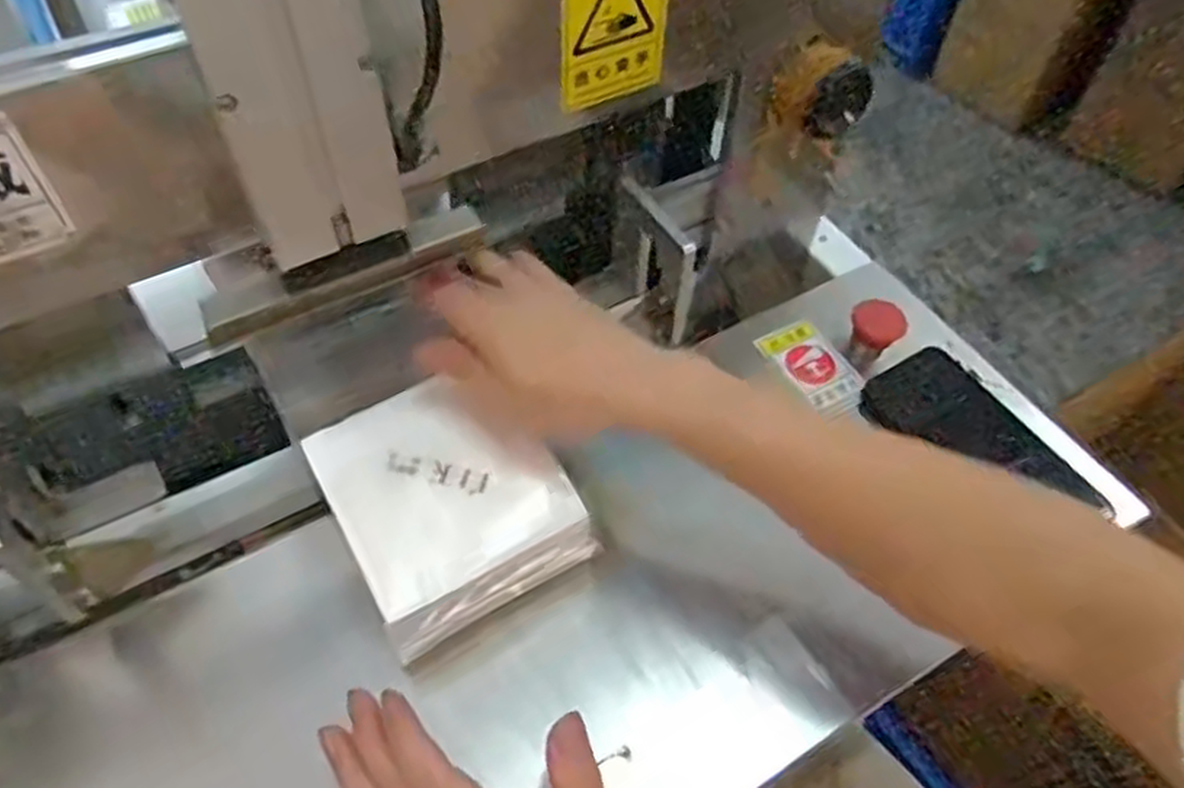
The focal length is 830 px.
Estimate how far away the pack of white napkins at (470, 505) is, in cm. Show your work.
Edge pixels: (394, 395), (500, 608)
Real span ≈ 12.9 cm
Span in the image = sqrt((500 - 394)^2 + (608 - 395)^2) = 238 px
Distance = focal length * real span / span in the image = 830 * 12.9 / 238 = 45.0 cm
